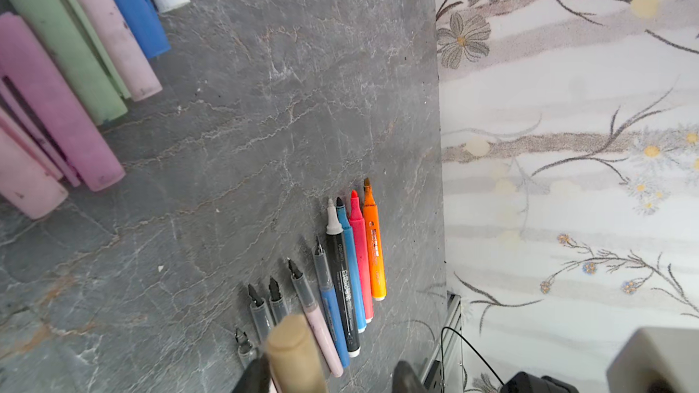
Operator: How far up or down in the gripper frame must the TCP shift to be aligned with the pink cap at pixel (11, 55)? In meters, please.
Robot: 0.077 m up
Operator: Estimate how far the orange pen at pixel (371, 213) sits to the left or right of the gripper tips. In meters, please.
Robot: 0.042 m right
Operator: I'm aiming for the pink cap at pixel (11, 55): left or right from here?
Robot: left
Operator: After a 0.03 m push forward along its pointing axis, is the end effector still shy of the pink cap at pixel (11, 55)?
Robot: yep
